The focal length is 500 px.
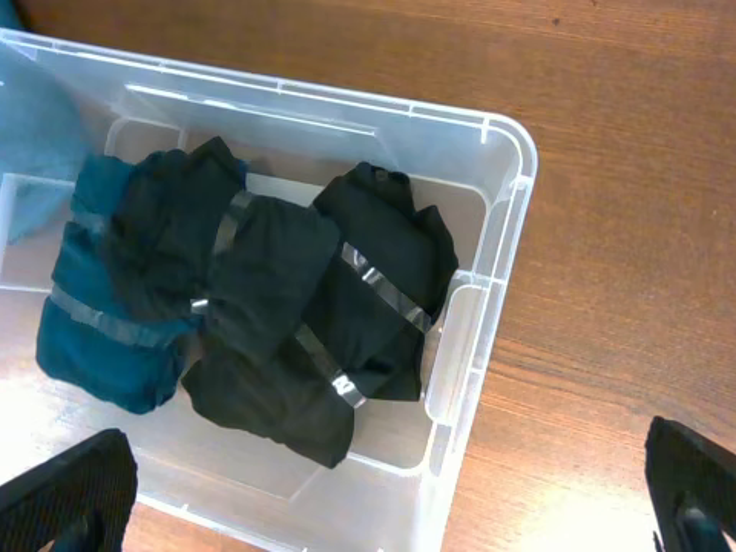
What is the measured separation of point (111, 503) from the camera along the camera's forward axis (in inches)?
3.46

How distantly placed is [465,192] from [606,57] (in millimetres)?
152

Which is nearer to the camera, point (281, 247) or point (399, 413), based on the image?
point (281, 247)

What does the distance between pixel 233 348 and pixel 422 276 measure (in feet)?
0.489

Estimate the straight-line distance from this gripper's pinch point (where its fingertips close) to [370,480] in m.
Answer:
0.351

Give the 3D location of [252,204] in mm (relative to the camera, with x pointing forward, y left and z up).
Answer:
(369, 85, 53)

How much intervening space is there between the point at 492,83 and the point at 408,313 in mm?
203

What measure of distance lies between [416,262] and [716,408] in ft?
0.831

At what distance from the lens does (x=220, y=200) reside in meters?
0.367

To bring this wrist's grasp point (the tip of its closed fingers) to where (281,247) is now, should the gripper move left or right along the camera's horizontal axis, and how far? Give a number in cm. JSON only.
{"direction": "left", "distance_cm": 6.2}

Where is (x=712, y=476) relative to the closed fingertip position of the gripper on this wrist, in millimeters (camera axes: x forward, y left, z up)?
(-20, -52, 4)

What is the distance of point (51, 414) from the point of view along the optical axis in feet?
1.539

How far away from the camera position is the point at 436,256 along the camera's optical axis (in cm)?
37.6

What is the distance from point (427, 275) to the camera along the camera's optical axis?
368mm

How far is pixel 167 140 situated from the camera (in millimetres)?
457

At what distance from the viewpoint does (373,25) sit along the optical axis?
1.400 ft

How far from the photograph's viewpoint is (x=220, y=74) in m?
0.304

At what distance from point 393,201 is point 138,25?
311mm

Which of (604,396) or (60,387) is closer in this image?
(604,396)

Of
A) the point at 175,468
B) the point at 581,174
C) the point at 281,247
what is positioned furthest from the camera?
the point at 175,468

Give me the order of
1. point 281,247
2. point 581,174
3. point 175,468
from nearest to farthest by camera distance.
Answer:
1. point 281,247
2. point 581,174
3. point 175,468

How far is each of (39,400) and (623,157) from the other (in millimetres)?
556

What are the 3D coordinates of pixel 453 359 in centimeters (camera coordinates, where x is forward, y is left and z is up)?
(30.4, -5.2, -5.1)

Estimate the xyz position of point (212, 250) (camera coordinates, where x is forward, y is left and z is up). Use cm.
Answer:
(36.5, 11.4, 1.9)

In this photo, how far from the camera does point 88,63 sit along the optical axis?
0.332 metres

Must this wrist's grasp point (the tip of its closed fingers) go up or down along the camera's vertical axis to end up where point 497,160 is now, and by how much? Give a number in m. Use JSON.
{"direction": "up", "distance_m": 0.108}

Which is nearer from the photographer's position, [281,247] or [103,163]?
[281,247]
